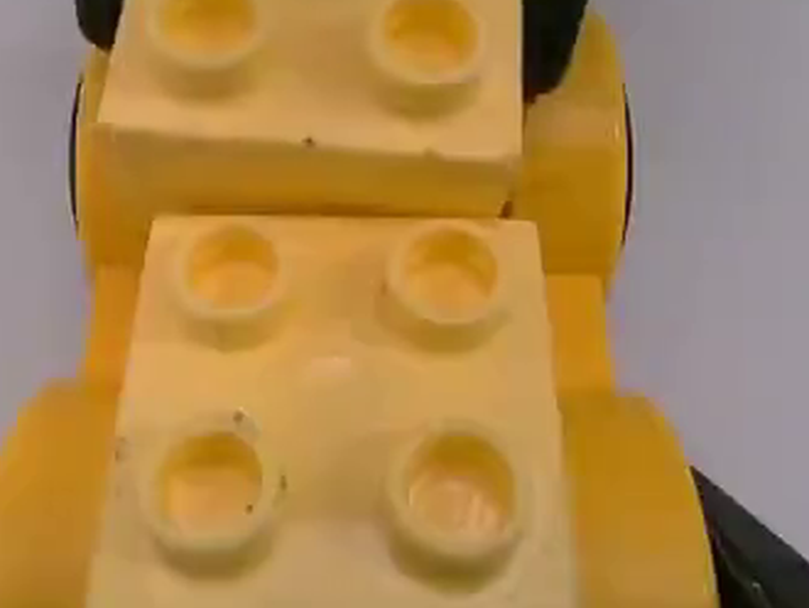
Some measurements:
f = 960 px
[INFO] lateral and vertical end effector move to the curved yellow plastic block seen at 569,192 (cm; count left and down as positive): [-2.3, -3.0]
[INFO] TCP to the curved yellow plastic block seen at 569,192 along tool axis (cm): 1.3
